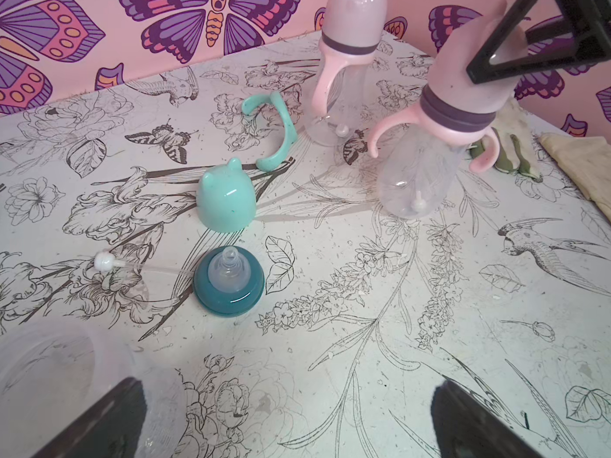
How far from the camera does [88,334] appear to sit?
0.125 meters

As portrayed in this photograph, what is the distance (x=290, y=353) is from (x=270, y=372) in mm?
23

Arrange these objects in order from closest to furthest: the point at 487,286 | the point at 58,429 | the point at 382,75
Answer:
the point at 58,429, the point at 487,286, the point at 382,75

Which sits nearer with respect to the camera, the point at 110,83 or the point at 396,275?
the point at 396,275

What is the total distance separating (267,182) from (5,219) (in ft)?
0.928

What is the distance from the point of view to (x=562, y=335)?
1.034 ft

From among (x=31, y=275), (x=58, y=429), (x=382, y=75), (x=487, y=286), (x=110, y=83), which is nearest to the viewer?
(x=58, y=429)

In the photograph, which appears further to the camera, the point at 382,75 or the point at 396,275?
the point at 382,75

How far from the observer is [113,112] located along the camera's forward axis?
1.345 ft

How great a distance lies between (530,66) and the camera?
213 mm

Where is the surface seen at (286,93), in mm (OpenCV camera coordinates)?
(-35, -216, 501)

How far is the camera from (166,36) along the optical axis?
488mm

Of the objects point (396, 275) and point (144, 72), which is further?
point (144, 72)

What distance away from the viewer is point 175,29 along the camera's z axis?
19.37 inches

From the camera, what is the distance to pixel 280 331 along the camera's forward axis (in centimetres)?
27.3

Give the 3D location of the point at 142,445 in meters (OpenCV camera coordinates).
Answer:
(-0.117, 0.146, 0.204)

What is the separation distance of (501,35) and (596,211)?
1.201 ft

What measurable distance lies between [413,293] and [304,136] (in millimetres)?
259

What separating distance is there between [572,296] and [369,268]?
23.1 cm

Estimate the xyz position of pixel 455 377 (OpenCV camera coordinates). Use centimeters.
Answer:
(13.5, 12.6, 27.3)

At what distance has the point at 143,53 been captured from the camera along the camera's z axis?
18.86 inches

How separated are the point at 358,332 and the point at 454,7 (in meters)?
0.680

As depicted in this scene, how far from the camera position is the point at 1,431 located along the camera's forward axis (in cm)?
10.0
